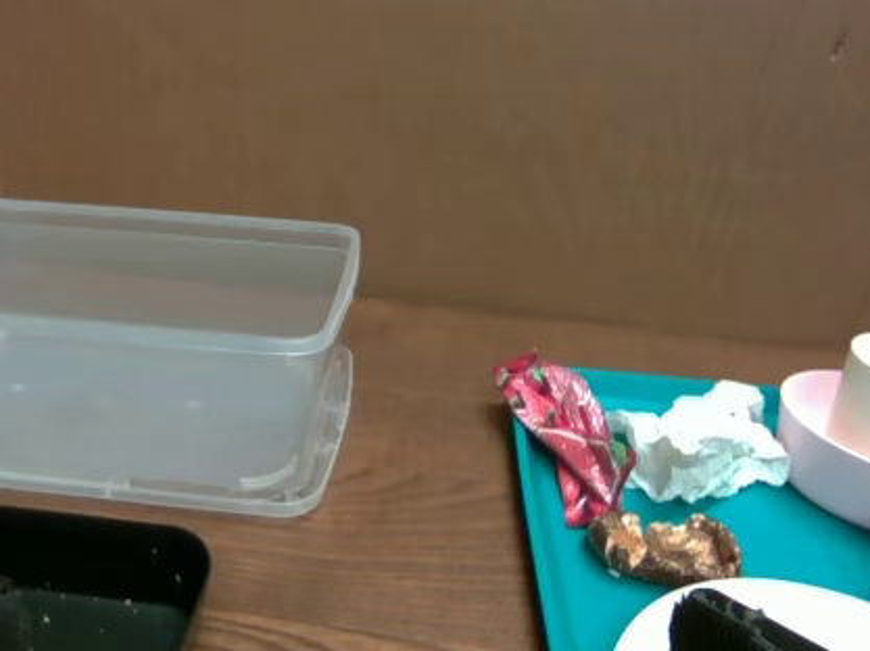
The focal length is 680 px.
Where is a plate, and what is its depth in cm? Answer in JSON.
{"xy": [862, 633], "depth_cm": 28.1}
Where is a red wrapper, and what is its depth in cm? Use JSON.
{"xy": [547, 393], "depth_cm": 43.3}
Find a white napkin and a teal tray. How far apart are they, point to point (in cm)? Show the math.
White napkin: at (706, 445), depth ≈ 36.4 cm
Teal tray: at (802, 545), depth ≈ 35.5 cm
Offset across the image ≈ 7.0 cm
Depth offset = 36.4 - 35.5 = 0.9 cm
Distance = √(offset across the image² + depth offset²) = √(7.0² + 0.9²) = 7.1 cm
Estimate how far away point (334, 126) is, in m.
0.557
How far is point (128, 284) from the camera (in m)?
0.476
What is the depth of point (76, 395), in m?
0.345
